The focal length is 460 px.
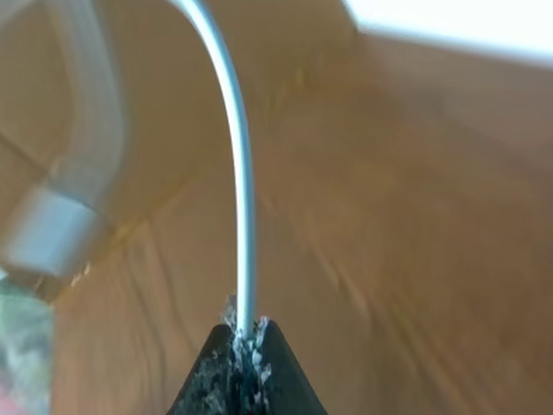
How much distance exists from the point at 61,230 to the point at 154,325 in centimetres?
32.5

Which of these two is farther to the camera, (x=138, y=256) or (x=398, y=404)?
(x=138, y=256)

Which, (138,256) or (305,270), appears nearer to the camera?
(305,270)

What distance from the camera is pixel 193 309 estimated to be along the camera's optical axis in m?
0.622

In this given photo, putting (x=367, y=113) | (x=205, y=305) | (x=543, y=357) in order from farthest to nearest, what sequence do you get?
(x=367, y=113), (x=205, y=305), (x=543, y=357)

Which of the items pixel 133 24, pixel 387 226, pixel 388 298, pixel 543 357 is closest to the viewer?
pixel 543 357

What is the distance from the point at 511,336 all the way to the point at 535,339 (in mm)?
16

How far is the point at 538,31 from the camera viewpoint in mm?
532

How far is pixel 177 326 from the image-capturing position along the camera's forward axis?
24.30 inches

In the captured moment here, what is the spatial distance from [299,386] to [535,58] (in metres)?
0.609

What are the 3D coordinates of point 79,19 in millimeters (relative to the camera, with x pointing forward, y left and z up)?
(698, 315, 302)

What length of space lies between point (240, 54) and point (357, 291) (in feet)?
1.693

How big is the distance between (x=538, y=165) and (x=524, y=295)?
14.3 centimetres

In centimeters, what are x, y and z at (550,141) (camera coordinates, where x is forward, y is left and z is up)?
(47.5, -27.0, 6.5)

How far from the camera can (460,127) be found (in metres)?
0.557

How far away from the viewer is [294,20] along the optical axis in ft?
2.735

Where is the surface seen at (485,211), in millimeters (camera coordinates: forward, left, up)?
(467, -203, -3)

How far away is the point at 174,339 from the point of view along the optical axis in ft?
1.982

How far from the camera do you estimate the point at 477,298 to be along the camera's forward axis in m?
0.415

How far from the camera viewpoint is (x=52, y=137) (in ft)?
2.489

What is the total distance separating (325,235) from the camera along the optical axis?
1.873 ft

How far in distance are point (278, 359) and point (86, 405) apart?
648mm
